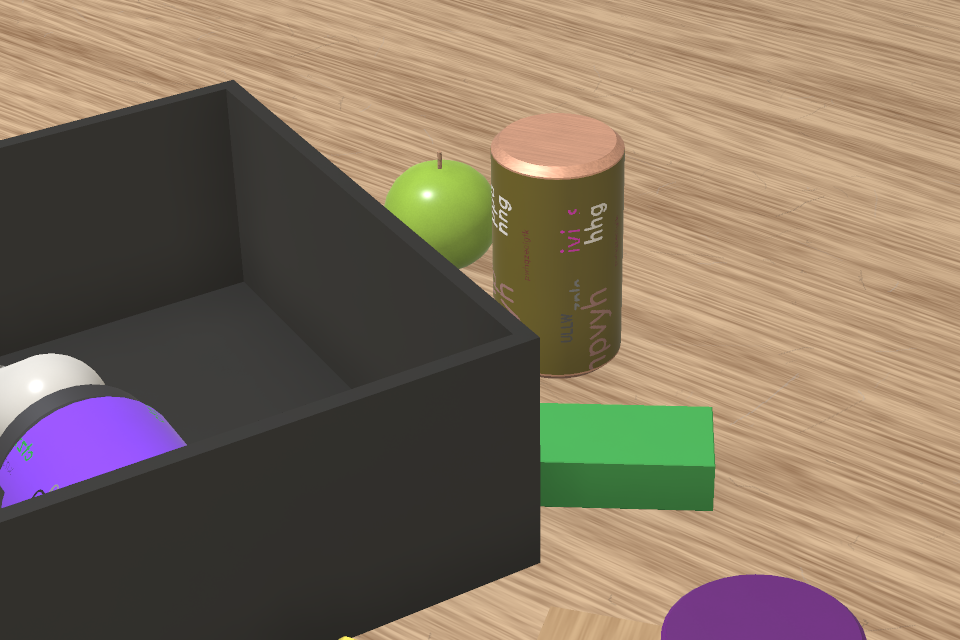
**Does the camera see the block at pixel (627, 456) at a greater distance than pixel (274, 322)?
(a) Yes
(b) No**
(b)

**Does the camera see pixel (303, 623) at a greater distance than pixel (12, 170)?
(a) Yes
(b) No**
(b)

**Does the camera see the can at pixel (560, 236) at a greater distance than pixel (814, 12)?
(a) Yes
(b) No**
(b)

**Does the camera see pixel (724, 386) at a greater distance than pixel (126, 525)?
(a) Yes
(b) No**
(a)

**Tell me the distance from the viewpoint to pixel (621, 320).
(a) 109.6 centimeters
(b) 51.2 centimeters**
(a)

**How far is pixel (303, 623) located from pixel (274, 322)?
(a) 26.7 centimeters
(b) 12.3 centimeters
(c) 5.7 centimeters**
(a)

